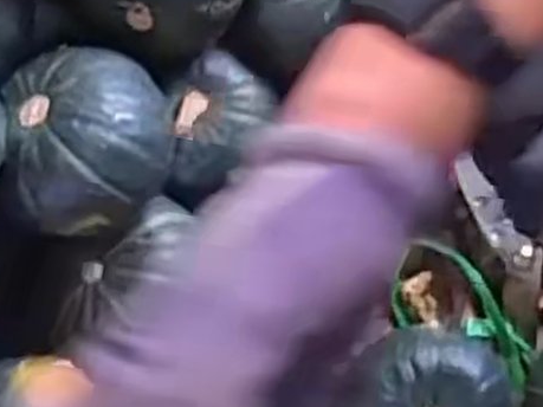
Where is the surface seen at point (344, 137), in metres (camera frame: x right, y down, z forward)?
(0.023, -0.020, 0.287)

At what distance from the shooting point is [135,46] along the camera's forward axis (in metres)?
0.493

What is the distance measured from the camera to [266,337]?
0.248m

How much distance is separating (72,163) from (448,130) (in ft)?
0.711

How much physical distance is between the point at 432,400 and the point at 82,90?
23.7 centimetres

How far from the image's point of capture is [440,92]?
290 millimetres

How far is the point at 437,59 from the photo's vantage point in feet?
0.952

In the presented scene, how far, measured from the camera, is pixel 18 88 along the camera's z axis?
0.473 m

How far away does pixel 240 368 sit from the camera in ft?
0.814

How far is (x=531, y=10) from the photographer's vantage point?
292 mm

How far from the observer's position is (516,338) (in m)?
0.539

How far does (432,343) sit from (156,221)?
16.2 centimetres

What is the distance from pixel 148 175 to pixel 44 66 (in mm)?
77

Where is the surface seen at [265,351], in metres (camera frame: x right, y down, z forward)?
(-0.001, 0.038, 0.248)

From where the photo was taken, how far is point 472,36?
292 millimetres

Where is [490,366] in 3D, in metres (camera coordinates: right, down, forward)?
(0.118, 0.087, 0.497)

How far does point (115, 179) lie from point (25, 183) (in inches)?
1.60
